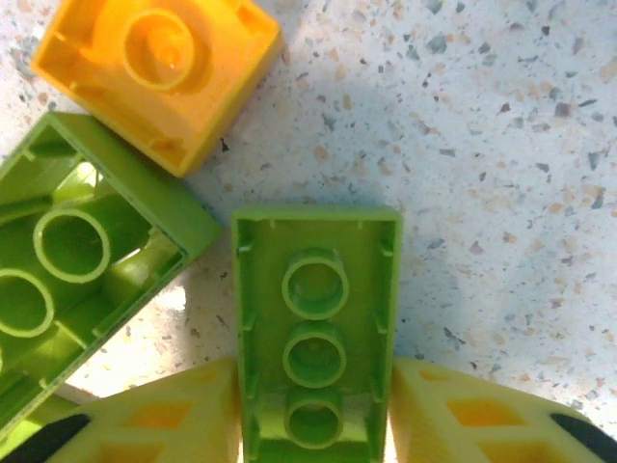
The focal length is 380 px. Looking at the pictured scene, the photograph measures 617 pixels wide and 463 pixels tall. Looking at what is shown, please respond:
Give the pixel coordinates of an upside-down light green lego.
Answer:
[316,318]

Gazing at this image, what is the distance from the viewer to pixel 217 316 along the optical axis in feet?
0.296

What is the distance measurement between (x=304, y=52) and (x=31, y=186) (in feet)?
0.189

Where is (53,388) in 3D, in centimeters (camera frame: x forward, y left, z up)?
(7.0, 4.8, -2.9)

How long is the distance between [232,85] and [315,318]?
48mm

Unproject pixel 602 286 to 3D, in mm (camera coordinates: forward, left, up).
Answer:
(85, -67, -12)

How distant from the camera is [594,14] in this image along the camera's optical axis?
0.072 metres

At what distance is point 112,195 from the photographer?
72 millimetres

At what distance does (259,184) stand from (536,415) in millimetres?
67

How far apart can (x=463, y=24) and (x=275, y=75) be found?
38mm

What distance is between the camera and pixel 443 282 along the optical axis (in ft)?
0.283

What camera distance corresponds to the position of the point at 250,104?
78mm

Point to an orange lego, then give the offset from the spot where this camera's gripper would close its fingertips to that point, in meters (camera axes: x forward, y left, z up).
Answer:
(159,68), offset (-0.023, 0.030, 0.066)

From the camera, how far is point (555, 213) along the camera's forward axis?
0.081 m

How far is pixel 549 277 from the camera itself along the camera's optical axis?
0.085 meters

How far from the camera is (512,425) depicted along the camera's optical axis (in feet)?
0.197

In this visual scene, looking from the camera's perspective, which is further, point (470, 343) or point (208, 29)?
point (470, 343)
